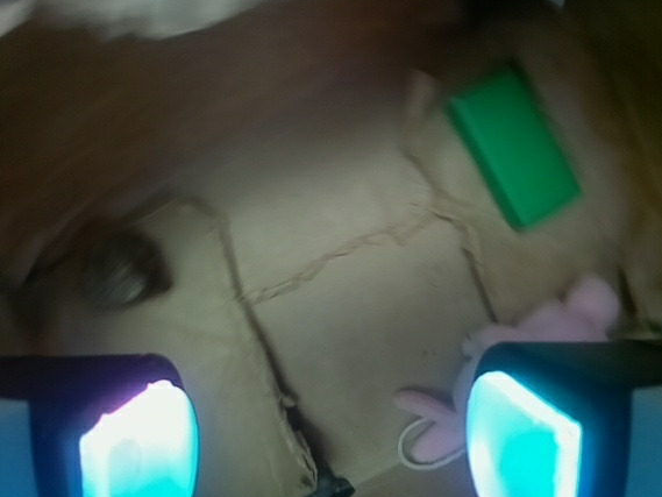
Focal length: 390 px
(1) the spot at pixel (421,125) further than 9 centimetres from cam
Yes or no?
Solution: yes
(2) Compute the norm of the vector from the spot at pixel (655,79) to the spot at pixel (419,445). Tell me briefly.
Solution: Somewhere around 17.4 centimetres.
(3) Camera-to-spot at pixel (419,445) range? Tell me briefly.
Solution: About 17.5 centimetres from the camera.
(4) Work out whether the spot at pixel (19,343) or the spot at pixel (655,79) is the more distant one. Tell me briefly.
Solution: Looks like the spot at pixel (19,343).
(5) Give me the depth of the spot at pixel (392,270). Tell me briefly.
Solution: Depth: 18.4 centimetres.
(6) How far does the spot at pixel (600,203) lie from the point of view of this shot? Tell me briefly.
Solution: Looks like 17.2 centimetres.
